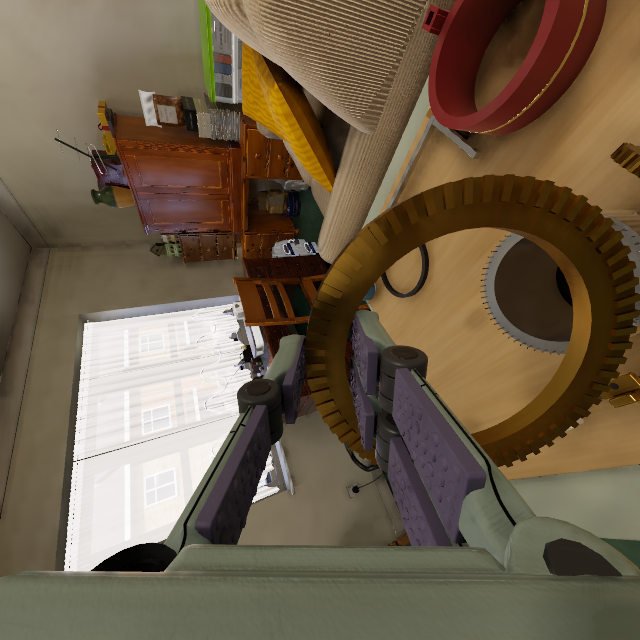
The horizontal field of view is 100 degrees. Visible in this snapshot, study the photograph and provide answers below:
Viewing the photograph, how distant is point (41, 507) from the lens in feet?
5.421

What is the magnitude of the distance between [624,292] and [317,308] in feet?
0.479

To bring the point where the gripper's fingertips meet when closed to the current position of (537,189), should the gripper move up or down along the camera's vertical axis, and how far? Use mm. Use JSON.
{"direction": "up", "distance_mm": 77}

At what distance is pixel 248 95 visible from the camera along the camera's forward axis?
150.6cm

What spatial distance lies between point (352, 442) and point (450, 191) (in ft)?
0.444

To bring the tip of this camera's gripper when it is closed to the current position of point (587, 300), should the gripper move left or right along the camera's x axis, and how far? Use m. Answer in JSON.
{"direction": "right", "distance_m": 0.125}

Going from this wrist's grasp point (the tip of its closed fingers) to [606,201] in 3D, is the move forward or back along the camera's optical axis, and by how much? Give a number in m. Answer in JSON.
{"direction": "forward", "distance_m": 0.126}

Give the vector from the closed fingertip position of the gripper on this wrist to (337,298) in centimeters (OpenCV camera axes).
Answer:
(0.4, -3.2, -0.4)

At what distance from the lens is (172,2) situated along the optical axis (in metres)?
1.715

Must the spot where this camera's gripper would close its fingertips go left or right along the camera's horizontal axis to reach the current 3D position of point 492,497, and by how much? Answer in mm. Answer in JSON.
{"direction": "right", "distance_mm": 26}

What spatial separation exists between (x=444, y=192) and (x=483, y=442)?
0.461ft

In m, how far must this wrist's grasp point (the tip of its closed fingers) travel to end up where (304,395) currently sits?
1.643

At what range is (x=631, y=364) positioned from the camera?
0.842 feet

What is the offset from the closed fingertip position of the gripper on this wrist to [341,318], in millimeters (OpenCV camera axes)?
(6, -23, 1)

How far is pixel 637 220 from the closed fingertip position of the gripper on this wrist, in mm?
242

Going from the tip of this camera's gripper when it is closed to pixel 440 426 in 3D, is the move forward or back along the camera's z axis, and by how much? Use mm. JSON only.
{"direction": "back", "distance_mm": 71}

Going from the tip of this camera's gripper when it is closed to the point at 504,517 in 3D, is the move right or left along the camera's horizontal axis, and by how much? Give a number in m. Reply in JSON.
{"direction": "right", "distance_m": 0.026}

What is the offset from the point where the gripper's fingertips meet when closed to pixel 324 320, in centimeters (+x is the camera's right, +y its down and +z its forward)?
(-0.2, -2.2, -0.1)

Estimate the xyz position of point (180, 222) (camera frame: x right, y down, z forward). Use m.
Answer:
(-1.311, -0.916, 2.526)

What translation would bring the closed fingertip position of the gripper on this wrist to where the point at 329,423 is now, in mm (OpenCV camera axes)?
(1, 36, 21)
